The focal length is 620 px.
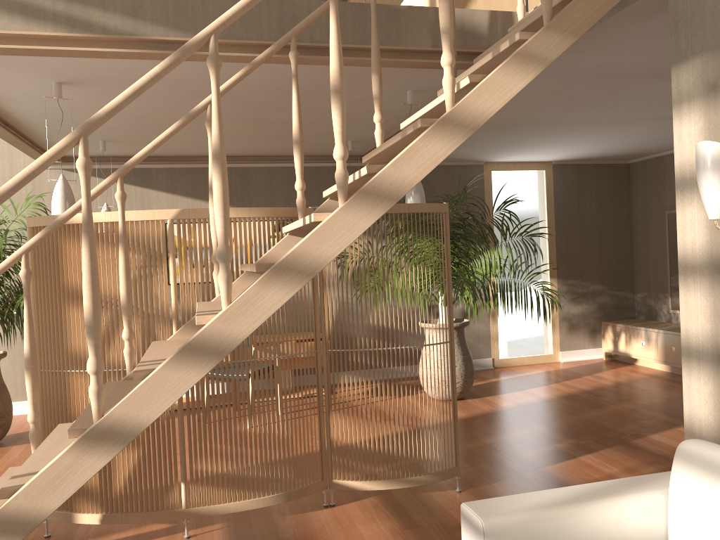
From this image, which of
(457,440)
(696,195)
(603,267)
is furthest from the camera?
(603,267)

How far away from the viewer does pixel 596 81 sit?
12.9 feet

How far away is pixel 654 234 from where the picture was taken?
7.36 meters

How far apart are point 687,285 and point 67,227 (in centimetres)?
283

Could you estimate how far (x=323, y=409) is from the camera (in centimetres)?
342

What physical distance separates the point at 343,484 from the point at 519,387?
10.8 feet

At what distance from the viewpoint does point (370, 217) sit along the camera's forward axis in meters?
2.20

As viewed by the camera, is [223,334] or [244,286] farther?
[244,286]

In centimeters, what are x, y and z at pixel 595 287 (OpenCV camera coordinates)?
(288, 21, 761)

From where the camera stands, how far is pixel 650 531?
1.93 m

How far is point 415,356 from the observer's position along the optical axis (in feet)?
23.1

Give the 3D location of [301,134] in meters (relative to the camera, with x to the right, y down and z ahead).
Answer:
(-0.29, -0.67, 3.08)

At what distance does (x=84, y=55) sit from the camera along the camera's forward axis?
3029 millimetres

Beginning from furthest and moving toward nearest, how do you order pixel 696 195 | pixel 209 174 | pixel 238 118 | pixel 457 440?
pixel 238 118
pixel 457 440
pixel 209 174
pixel 696 195

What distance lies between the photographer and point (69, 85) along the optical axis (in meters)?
3.76

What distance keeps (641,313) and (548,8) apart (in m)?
6.13

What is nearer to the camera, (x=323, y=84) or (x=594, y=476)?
(x=594, y=476)

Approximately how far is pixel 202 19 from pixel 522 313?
538 centimetres

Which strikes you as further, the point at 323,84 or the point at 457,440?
the point at 323,84

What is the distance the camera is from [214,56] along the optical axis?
2.07 metres

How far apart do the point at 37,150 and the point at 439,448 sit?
14.3ft

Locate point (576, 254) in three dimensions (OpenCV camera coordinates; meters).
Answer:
(2.61, -0.18, 7.54)

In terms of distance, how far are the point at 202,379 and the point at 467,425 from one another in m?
2.51
